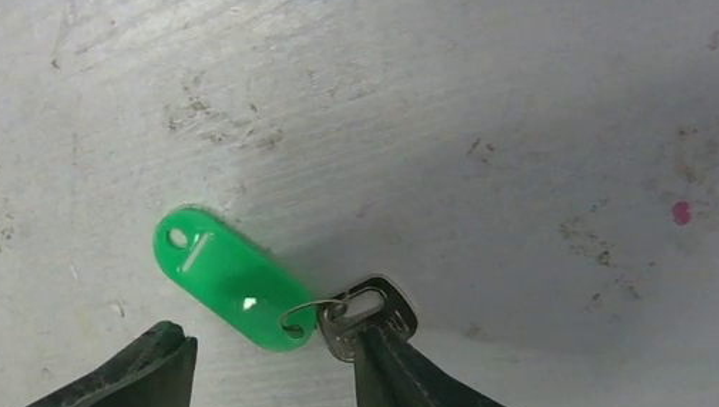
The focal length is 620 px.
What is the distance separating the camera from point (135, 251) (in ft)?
0.530

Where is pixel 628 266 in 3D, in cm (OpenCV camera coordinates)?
(6.1, 1.5, 14.8)

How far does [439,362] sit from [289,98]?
77 millimetres

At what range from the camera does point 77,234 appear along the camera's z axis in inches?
6.37

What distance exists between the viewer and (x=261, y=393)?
17.2 cm

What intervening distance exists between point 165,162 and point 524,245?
0.089 metres

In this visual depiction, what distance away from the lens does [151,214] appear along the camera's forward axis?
0.157m

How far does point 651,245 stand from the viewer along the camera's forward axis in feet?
0.480

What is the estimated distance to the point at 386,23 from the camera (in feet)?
0.449

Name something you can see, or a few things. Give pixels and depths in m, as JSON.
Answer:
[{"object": "green key", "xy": [232, 279], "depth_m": 0.157}]

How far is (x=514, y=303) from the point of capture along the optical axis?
0.154 metres

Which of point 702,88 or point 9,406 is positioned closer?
point 702,88

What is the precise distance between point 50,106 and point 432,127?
0.095 meters

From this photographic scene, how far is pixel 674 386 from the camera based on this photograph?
0.515ft

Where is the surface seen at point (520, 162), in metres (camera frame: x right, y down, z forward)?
(0.035, -0.009, 0.143)

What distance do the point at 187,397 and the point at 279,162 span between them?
60 mm

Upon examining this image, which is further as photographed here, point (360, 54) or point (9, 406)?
point (9, 406)
